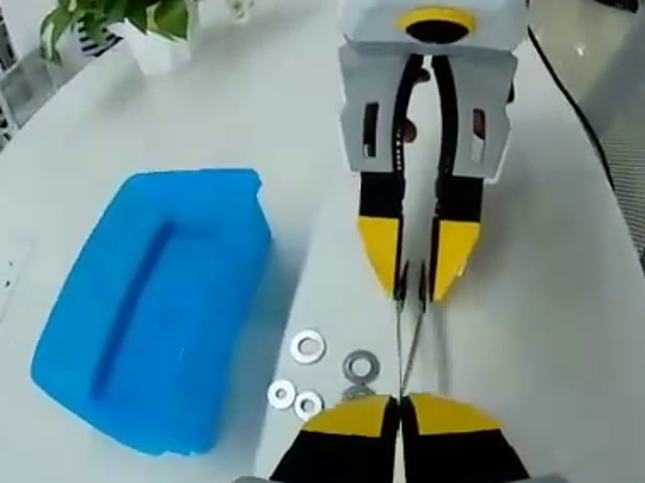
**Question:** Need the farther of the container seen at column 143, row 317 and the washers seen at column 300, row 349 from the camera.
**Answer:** The container

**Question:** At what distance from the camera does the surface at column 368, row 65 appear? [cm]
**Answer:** Approximately 15.5 cm

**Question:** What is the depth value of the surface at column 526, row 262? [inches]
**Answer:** Approximately 7.7 in

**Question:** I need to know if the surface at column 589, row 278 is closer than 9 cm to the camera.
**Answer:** Nope

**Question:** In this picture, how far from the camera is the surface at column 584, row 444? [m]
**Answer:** Approximately 0.122 m

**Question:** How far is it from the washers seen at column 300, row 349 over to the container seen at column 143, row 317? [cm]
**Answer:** Approximately 11.8 cm

